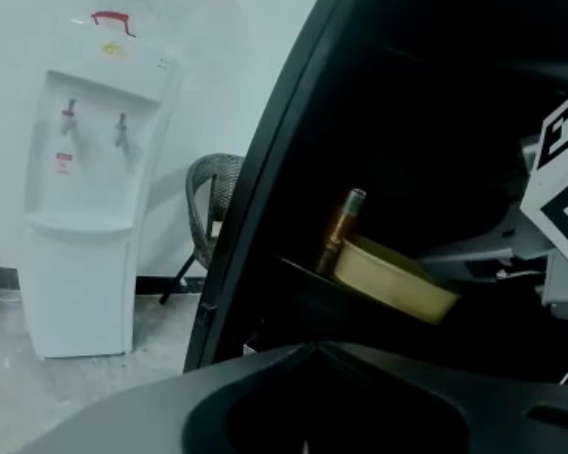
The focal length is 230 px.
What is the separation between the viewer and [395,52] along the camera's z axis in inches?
8.50

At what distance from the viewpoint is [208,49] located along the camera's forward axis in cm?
67.1

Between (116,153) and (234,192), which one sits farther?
(116,153)

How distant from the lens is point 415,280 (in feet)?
0.75

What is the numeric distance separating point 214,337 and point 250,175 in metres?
0.17

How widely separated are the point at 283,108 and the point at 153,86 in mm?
406

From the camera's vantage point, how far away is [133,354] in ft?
2.17

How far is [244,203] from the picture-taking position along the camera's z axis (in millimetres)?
200

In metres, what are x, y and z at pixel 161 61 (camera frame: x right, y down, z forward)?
(-0.254, -0.333, 0.400)

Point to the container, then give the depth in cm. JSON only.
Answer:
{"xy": [395, 278], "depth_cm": 23.7}

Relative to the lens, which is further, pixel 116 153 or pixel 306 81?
pixel 116 153

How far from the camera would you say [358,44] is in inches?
7.43

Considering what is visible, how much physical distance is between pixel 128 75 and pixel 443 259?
22.96 inches

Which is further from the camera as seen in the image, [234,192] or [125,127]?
[125,127]

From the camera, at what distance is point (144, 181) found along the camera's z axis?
0.50 m

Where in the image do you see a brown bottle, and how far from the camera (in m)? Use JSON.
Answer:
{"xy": [344, 227], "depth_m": 0.384}

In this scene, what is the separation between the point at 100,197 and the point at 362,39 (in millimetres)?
562

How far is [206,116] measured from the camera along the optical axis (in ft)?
2.56

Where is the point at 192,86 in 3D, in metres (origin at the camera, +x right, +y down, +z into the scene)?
(-0.311, -0.466, 0.706)

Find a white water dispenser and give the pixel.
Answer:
[88,205]
